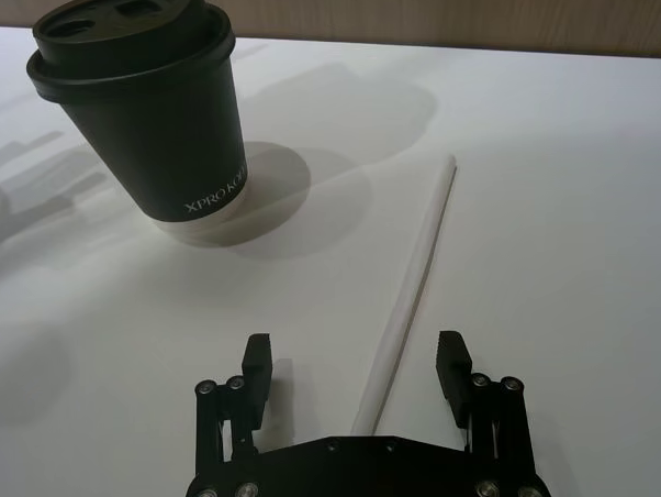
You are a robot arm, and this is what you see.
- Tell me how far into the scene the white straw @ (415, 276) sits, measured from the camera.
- Roughly 20.9 cm
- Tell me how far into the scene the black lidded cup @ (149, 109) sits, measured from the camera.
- Roughly 17.4 cm
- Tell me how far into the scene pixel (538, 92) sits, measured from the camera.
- Roughly 30.6 cm
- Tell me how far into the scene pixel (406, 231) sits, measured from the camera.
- Roughly 23.0 cm
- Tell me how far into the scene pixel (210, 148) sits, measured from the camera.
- Roughly 20.7 cm
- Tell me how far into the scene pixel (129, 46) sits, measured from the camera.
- Roughly 16.1 cm
